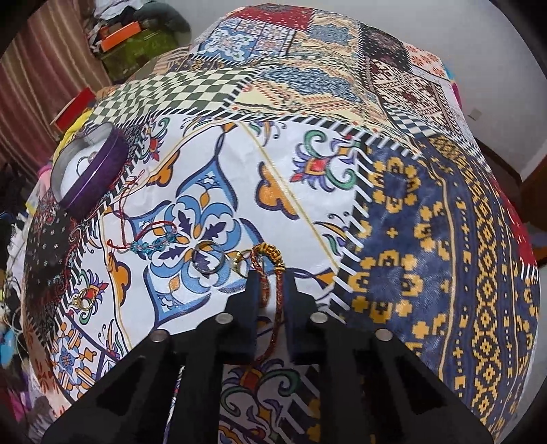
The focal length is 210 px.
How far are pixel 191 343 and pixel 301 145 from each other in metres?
0.130

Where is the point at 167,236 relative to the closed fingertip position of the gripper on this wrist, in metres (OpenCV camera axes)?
(-0.071, -0.029, 0.008)

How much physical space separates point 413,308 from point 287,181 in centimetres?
10.5

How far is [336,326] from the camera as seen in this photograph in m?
0.071

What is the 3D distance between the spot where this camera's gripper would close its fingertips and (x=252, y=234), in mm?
33

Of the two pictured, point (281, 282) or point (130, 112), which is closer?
point (281, 282)

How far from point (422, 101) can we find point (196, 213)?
480mm

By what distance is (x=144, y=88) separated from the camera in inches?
8.26

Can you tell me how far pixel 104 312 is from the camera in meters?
0.111

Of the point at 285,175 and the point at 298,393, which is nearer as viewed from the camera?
the point at 298,393

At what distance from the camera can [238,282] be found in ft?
0.405

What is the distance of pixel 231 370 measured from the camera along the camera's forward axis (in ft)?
0.313

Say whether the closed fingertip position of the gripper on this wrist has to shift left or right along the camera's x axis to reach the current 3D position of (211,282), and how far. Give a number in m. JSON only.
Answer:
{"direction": "left", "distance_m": 0.035}

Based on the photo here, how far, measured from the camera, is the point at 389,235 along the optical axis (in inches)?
4.38

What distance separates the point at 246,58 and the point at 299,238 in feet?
1.482

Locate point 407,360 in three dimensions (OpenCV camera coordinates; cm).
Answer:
(4.8, 4.6, 4.9)

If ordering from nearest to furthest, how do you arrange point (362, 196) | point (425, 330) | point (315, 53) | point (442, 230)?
point (425, 330) < point (442, 230) < point (362, 196) < point (315, 53)

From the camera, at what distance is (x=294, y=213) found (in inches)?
5.08

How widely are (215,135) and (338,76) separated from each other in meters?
0.231

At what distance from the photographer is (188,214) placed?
0.140 metres

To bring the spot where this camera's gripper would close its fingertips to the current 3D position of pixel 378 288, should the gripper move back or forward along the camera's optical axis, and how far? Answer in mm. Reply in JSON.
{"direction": "back", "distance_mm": 33}

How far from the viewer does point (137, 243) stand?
0.441ft

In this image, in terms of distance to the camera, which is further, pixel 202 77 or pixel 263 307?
pixel 202 77

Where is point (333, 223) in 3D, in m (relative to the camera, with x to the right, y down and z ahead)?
(0.041, -0.002, 0.125)

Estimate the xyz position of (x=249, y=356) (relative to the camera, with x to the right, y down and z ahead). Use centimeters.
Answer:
(-0.6, 4.6, 6.4)

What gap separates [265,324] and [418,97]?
49.9 centimetres

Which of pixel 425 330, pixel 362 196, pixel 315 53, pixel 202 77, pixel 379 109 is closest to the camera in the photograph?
pixel 425 330
